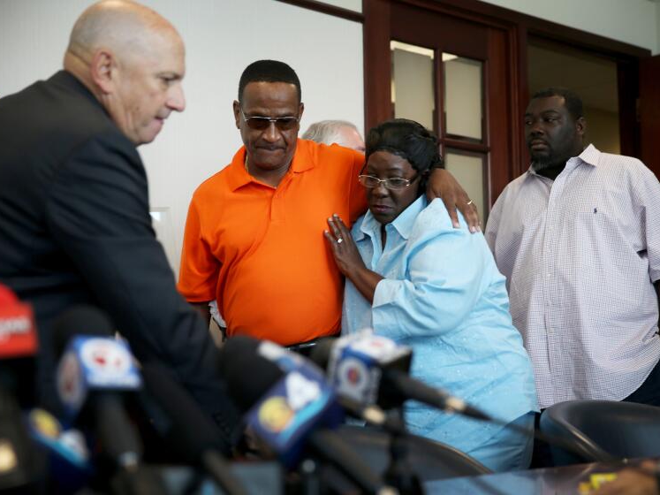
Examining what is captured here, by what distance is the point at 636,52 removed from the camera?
5.22m

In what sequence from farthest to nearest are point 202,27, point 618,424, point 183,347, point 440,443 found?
point 202,27, point 618,424, point 440,443, point 183,347

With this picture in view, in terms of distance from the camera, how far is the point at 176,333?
1404mm

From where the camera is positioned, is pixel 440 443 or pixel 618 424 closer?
pixel 440 443

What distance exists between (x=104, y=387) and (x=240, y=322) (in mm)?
1520

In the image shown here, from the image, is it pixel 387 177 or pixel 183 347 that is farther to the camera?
pixel 387 177

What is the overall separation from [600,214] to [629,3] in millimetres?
2791

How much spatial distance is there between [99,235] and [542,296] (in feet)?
6.57

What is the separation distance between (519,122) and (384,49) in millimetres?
982

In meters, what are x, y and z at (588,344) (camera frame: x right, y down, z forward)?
(0.88, 0.33, 2.91)

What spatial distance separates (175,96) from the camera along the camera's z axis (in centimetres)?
168

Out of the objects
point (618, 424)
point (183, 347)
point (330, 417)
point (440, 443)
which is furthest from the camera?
point (618, 424)

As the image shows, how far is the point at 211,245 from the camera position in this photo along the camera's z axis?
2.37 metres

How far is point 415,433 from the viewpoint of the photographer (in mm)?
2153

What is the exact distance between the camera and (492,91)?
4567 mm

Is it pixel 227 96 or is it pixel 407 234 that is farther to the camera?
pixel 227 96

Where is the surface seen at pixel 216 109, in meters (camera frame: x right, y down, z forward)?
(-0.46, -0.56, 3.48)

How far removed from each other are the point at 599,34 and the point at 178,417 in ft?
15.5

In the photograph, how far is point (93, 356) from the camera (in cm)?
80

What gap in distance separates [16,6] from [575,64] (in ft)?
16.9

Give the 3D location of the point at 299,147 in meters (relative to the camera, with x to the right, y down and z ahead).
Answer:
(-0.09, -0.29, 2.51)

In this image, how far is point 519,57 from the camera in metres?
4.61

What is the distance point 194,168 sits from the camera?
3.42m
